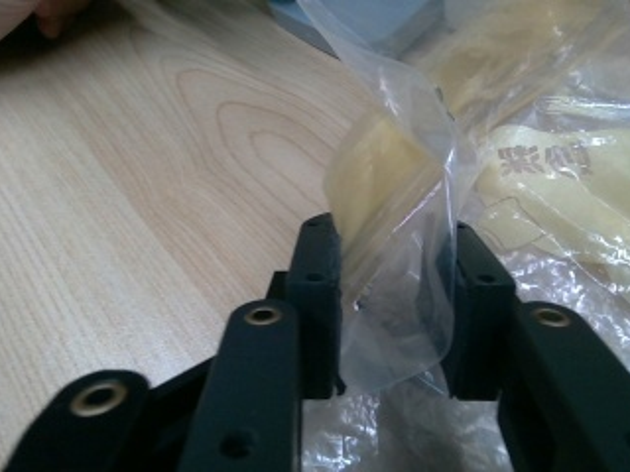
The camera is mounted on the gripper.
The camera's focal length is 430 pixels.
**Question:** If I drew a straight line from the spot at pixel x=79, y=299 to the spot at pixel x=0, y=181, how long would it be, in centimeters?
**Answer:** roughly 6.7 cm

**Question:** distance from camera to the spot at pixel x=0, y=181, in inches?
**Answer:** roughly 6.4 in

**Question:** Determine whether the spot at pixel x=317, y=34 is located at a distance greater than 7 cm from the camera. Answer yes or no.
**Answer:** yes

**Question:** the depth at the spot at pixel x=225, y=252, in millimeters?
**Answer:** roughly 128 mm

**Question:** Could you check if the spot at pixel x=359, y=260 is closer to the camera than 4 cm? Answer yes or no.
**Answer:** no

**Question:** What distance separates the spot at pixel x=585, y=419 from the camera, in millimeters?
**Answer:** roughly 46 mm

